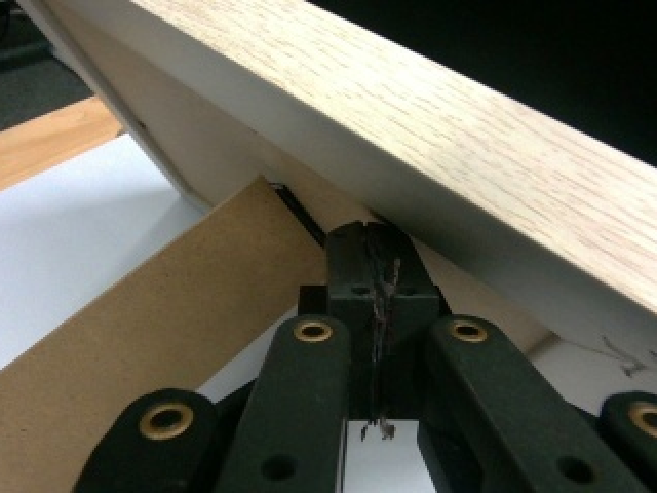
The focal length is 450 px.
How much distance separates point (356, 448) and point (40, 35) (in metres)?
2.134

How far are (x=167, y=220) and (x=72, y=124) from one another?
17.5 centimetres

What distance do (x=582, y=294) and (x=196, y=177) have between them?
0.774ft

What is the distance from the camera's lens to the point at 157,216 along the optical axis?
303 mm

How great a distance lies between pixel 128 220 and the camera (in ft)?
0.972

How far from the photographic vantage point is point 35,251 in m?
0.270

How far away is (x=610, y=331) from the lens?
9.1 centimetres

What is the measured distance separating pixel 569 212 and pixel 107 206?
29.7 cm

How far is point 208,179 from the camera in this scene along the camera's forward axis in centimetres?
26.2

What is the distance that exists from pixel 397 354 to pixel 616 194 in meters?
0.050

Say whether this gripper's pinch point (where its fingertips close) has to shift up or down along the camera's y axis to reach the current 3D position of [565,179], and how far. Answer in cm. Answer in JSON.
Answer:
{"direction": "up", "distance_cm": 2.0}

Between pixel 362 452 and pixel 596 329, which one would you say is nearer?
pixel 596 329

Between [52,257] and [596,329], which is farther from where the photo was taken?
[52,257]

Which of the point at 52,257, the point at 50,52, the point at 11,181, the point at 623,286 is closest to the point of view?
the point at 623,286

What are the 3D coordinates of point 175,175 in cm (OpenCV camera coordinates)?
(-10.1, -4.7, 29.2)

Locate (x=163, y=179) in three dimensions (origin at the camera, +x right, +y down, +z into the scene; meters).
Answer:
(-0.123, -0.050, 0.329)

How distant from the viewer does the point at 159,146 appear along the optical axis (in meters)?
0.263

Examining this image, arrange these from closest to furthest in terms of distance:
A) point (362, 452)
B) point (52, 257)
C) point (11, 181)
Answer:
point (362, 452)
point (52, 257)
point (11, 181)

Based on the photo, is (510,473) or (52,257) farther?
(52,257)

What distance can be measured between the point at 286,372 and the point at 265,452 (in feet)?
0.046

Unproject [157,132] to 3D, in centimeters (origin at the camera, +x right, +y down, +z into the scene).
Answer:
(-9.5, -6.3, 24.5)

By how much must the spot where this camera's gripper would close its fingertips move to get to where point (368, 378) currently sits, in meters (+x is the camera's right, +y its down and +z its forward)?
(-0.001, 0.016, -0.033)

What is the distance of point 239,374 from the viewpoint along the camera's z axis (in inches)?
9.02

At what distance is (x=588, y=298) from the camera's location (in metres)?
0.086

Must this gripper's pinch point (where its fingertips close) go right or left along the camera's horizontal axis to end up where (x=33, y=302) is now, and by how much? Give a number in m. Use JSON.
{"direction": "left", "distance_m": 0.173}

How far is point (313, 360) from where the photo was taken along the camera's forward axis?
0.063 m

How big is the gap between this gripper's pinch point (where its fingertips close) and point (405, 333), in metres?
0.036
